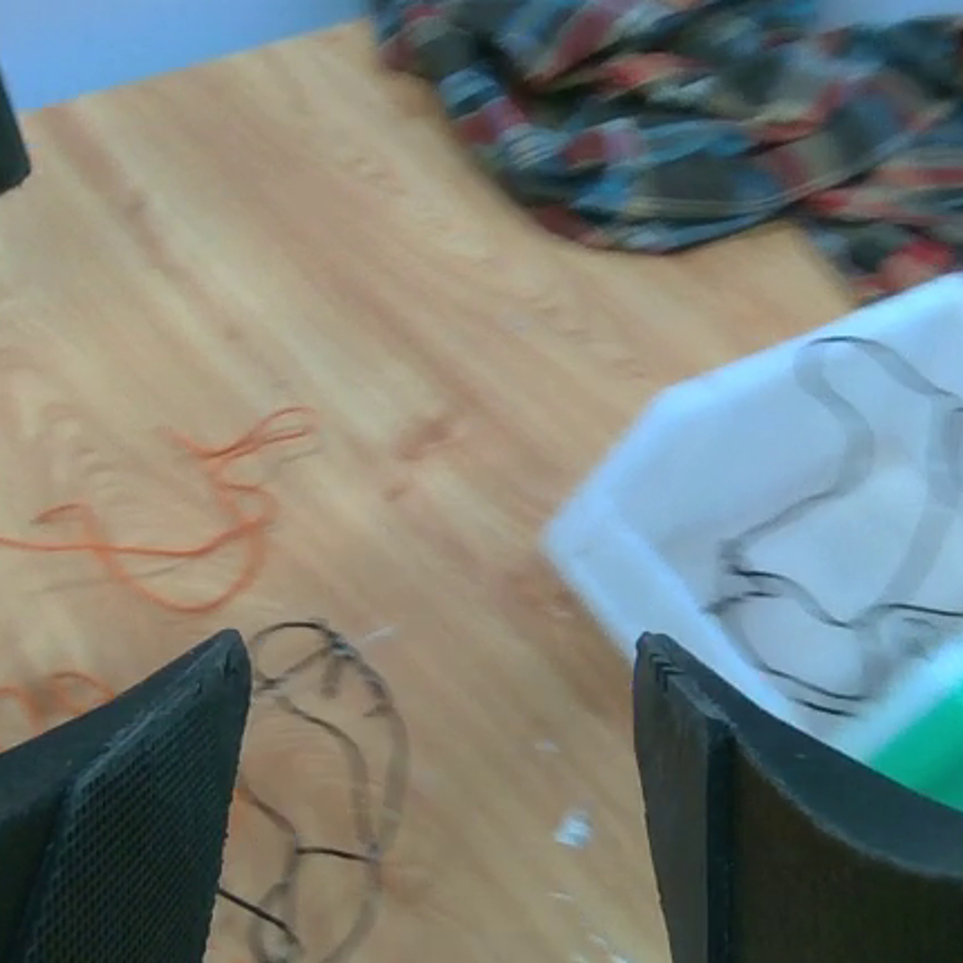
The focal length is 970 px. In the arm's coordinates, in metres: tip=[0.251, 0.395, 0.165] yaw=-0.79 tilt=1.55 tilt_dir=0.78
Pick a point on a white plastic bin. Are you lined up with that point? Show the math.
White plastic bin: at (948, 424)
Where the gripper would land if lowered vertically: (424, 952)
Offset right in the picture ≈ 0.193 m
Offset up in the picture ≈ 0.186 m
Picture right, in the arm's axes = (cos(yaw), sin(yaw)) = (cos(-0.79), sin(-0.79)) = (0.704, -0.710)
Picture up, in the arm's axes = (-sin(yaw), cos(yaw)) = (0.710, 0.704)
Move = offset right × picture right + offset up × picture up = 0.193 × (0.704, -0.710) + 0.186 × (0.710, 0.704) = (0.268, -0.006) m
Goal = tip + move = (0.251, 0.395) + (0.268, -0.006) = (0.519, 0.389) m
Length of the move = √(0.268² + (-0.006)²) = 0.268 m
Lined up (within 0.02 m)? 0.268 ≥ 0.02, so no
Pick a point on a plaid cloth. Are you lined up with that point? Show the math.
Plaid cloth: at (670, 122)
Where the gripper would land if lowered vertically: (424, 952)
Offset right in the picture ≈ 0.112 m
Offset up in the picture ≈ 0.404 m
Picture right, in the arm's axes = (cos(yaw), sin(yaw)) = (cos(-0.79), sin(-0.79)) = (0.704, -0.710)
Picture up, in the arm's axes = (-sin(yaw), cos(yaw)) = (0.710, 0.704)
Move = offset right × picture right + offset up × picture up = 0.112 × (0.704, -0.710) + 0.404 × (0.710, 0.704) = (0.366, 0.205) m
Goal = tip + move = (0.251, 0.395) + (0.366, 0.205) = (0.617, 0.600) m
Length of the move = √(0.366² + 0.205²) = 0.420 m
Lined up (within 0.02 m)? 0.420 ≥ 0.02, so no
